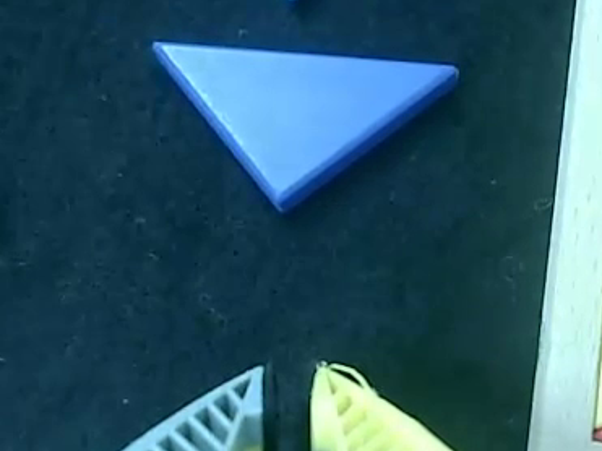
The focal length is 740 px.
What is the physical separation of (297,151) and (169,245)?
34mm

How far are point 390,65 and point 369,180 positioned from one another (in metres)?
0.024

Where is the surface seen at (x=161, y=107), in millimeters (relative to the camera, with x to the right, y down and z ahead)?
(-31, -26, 166)

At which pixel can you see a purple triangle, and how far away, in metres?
(301, 112), 0.153 metres

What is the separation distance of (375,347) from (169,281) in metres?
0.045

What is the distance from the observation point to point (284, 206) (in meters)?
0.151

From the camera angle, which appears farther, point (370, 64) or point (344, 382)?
point (370, 64)

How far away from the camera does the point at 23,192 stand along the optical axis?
164 mm

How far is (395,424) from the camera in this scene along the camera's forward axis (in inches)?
4.50

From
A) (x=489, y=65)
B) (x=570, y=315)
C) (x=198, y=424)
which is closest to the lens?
(x=198, y=424)

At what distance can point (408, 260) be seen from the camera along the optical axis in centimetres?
15.1

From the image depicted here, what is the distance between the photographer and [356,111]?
0.500 ft

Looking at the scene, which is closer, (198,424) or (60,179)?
(198,424)

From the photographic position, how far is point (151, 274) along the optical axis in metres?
0.155

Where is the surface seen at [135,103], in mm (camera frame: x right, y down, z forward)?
(-37, -27, 167)

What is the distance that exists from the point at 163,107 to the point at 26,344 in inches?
2.32

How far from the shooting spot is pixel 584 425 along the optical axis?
0.445 feet

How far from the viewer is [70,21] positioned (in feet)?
0.575
